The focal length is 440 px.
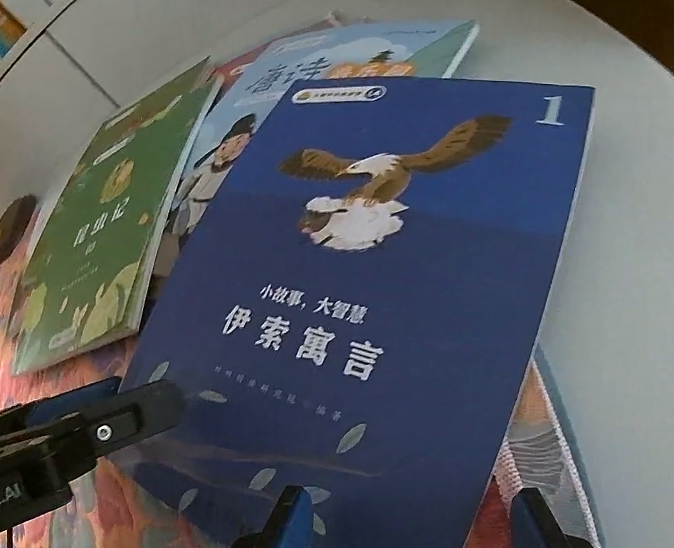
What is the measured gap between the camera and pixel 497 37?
0.25m

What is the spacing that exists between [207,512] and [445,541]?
87 millimetres

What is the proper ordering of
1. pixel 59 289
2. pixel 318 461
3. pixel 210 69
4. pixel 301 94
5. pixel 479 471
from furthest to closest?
pixel 210 69, pixel 59 289, pixel 301 94, pixel 318 461, pixel 479 471

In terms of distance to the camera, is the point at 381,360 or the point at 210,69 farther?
the point at 210,69

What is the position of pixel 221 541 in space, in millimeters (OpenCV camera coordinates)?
(-44, 90, 130)

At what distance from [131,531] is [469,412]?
162 mm

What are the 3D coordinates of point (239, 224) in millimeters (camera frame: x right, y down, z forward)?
(-45, -24, 198)

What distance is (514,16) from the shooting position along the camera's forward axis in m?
0.27

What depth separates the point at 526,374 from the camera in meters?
0.12

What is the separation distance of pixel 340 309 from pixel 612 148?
145 mm

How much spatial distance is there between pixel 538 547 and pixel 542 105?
0.17m

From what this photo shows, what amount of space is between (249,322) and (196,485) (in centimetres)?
6.5

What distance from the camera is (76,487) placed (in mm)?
193

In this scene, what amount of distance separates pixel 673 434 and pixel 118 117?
0.54 m

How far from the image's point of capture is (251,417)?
14.8 centimetres

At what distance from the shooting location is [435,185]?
0.541 ft

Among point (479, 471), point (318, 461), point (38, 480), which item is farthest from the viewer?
point (318, 461)

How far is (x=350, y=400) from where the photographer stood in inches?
5.34

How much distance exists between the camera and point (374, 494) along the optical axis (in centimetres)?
11.8

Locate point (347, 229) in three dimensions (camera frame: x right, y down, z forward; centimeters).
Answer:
(0.4, -1.7, 17.1)

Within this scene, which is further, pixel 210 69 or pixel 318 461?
pixel 210 69

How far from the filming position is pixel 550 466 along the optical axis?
0.11 m
